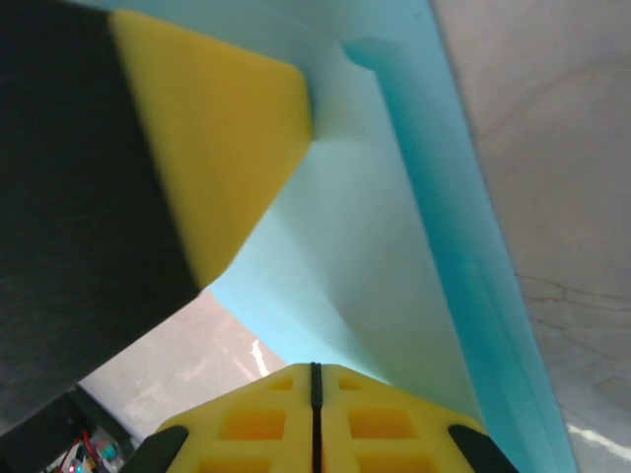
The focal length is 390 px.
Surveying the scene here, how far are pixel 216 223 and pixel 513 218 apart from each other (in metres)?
0.047

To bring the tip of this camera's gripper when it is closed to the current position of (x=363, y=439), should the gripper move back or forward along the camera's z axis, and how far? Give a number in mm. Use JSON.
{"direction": "back", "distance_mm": 34}

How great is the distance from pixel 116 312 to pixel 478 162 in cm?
5.8

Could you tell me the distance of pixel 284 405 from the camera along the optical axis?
2.74 inches

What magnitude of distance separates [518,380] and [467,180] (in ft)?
0.137

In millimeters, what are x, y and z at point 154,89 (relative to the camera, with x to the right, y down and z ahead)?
(-17, -17, 43)

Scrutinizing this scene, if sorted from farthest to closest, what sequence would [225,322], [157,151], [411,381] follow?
[225,322]
[411,381]
[157,151]

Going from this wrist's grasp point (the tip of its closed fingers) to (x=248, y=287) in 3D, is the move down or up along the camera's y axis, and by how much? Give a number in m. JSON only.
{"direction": "up", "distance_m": 0.020}

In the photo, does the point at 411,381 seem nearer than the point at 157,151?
No

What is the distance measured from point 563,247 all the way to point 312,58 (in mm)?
55

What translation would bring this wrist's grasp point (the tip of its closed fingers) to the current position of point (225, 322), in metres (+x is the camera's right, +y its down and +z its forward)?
(-0.032, -0.005, 0.044)

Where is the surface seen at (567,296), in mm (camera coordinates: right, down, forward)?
(42, 10, 63)

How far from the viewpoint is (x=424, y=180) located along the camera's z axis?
0.070 metres

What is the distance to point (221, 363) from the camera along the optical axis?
0.152 m

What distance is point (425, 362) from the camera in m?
0.088

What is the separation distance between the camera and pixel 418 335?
0.282 feet

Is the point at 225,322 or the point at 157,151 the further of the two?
the point at 225,322

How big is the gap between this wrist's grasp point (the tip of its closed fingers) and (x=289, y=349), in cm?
2.8

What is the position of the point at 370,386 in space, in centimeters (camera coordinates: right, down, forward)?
(1.2, 2.9, 7.6)

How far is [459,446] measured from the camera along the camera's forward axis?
2.21 inches

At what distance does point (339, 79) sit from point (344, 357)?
2.76 inches

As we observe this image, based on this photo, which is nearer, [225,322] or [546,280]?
[546,280]

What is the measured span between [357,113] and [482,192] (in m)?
0.027

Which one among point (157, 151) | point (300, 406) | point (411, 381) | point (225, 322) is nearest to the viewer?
point (157, 151)

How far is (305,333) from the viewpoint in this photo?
0.111 meters

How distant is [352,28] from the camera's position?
66 mm

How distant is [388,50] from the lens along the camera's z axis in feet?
0.210
